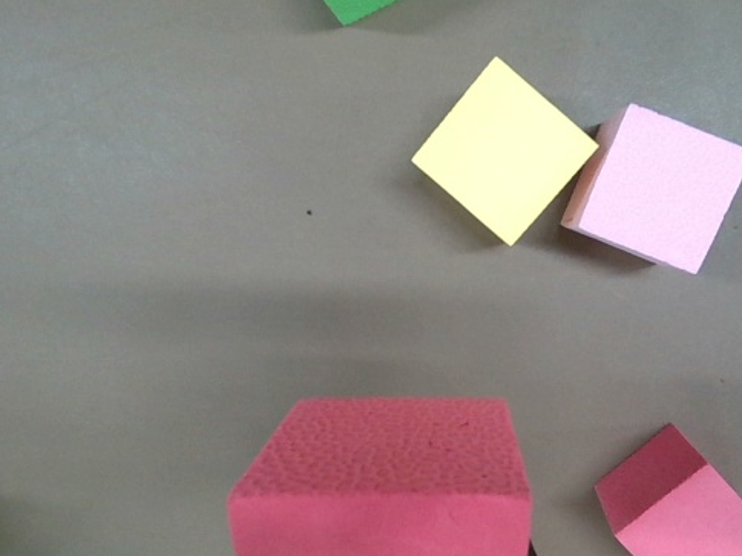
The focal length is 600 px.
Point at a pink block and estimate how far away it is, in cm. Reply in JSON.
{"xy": [379, 515], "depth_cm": 11.7}
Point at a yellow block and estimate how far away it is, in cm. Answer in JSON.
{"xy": [506, 152], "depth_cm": 27.1}
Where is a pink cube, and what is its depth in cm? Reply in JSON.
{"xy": [672, 509], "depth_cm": 29.0}
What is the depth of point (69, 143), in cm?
35.0
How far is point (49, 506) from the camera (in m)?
0.389
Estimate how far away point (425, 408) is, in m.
0.167
